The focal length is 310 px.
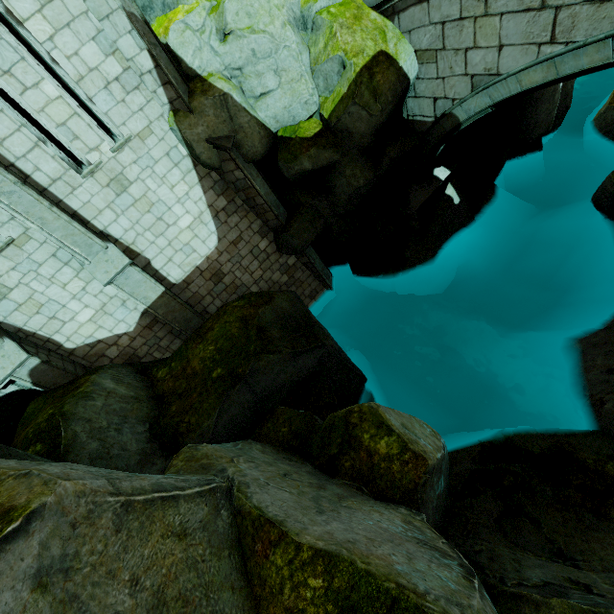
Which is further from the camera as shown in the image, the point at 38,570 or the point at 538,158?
the point at 538,158

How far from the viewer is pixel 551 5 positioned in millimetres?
4832

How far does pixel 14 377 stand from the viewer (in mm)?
7273

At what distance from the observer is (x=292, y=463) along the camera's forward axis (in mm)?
5785

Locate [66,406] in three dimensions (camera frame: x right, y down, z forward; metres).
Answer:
(-4.83, 2.00, 6.18)

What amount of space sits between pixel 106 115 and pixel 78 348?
597 centimetres

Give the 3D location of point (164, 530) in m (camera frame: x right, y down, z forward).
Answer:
(-1.43, 2.24, 3.08)

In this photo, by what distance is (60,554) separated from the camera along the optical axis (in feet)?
8.34

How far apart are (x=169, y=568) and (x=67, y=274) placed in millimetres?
7455

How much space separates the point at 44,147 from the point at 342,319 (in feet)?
37.2

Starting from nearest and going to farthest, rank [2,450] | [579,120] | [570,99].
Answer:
[2,450] → [570,99] → [579,120]

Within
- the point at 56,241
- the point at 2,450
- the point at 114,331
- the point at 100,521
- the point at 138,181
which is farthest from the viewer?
the point at 114,331

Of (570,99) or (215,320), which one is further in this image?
(570,99)

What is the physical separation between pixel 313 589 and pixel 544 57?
27.5 feet

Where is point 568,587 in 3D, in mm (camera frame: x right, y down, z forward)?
(3569, 3831, 4191)

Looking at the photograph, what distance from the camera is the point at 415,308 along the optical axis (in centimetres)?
1367

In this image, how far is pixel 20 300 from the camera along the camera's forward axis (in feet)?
24.1

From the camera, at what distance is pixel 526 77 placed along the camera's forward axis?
5.74m

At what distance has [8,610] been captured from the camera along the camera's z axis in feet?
7.10

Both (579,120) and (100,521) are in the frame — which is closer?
(100,521)

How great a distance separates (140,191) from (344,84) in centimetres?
558

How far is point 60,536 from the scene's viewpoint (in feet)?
8.51

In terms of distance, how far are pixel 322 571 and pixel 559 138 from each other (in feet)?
64.7
